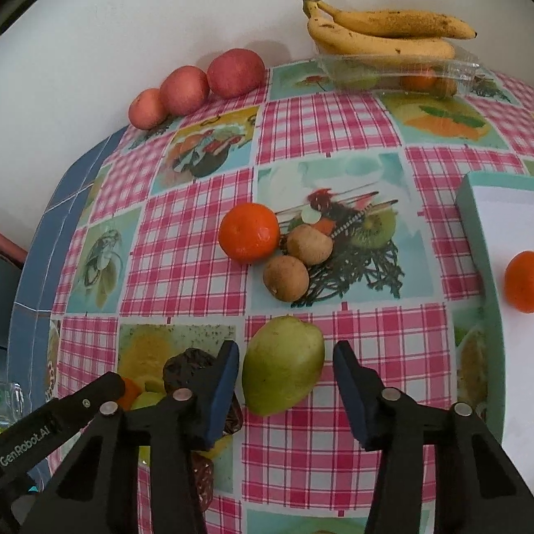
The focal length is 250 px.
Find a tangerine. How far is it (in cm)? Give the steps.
Pixel: (249, 232)
Edges: (218, 233), (279, 233)
Span in the image = 279 - 218 = 61 px
True span ~ 3.8 cm
Distance from the camera = focal length * true span / span in the image = 250 * 3.8 / 61 = 15.6 cm
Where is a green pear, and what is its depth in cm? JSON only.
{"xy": [283, 362], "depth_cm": 10.4}
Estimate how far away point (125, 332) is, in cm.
17.7
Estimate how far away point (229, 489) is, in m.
0.117
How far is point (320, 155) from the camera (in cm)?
18.0
